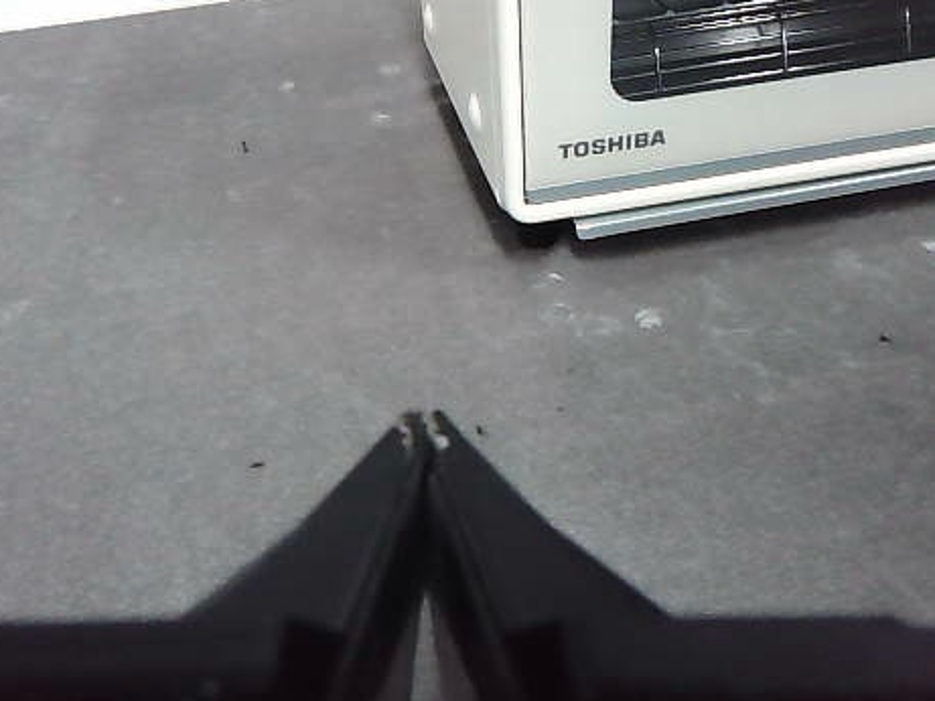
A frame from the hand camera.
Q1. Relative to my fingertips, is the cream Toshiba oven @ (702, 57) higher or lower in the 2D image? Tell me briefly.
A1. In the 2D image, the cream Toshiba oven @ (702, 57) appears higher than the fingertips.

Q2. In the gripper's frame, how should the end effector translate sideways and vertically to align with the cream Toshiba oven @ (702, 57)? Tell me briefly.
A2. Go 100 mm right and 21 mm up.

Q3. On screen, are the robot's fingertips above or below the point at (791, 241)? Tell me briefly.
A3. The robot's fingertips appear below the point at (791, 241) in the picture.

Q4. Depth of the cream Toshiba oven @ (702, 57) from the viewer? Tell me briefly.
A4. 335 mm from the camera.

